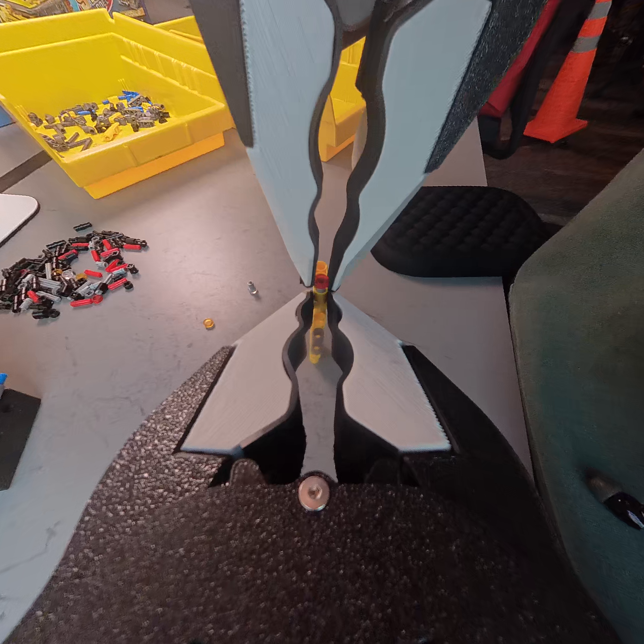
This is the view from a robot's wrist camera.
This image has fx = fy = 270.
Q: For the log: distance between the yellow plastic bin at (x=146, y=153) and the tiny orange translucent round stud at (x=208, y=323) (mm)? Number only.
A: 241
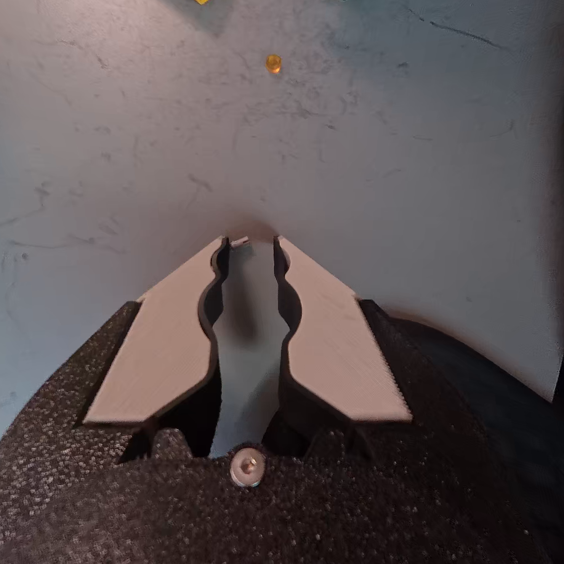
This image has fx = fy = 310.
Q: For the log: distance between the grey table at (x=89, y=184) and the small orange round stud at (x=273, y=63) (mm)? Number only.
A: 112
